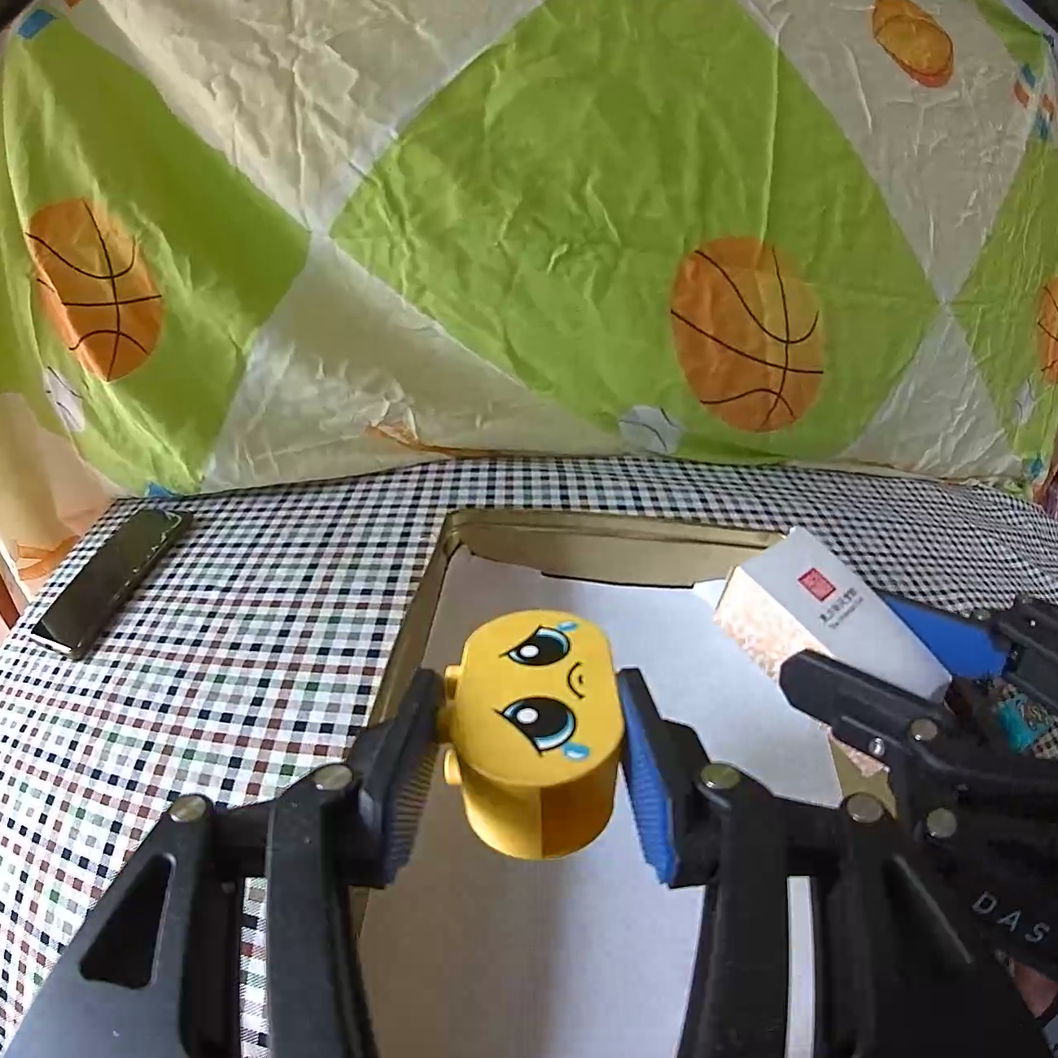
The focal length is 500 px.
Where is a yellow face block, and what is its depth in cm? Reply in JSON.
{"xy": [533, 710], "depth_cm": 10.5}
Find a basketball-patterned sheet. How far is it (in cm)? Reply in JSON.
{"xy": [239, 251], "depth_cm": 25.6}
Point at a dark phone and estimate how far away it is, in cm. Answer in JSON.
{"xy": [113, 574], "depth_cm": 27.0}
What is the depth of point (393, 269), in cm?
28.7
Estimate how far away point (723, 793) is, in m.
0.071
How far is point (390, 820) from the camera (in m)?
0.070
